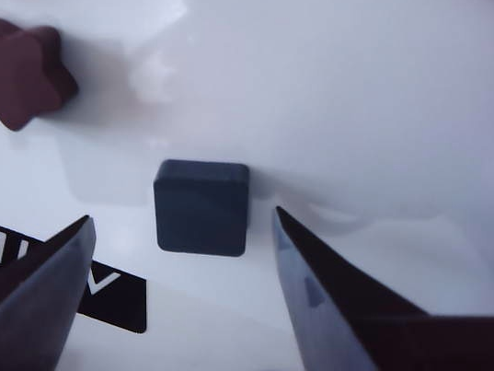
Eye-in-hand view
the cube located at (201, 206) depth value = 134 millimetres
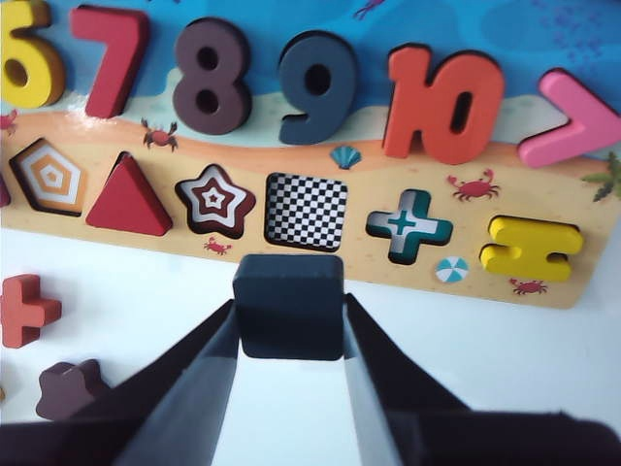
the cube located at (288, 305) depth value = 116 millimetres
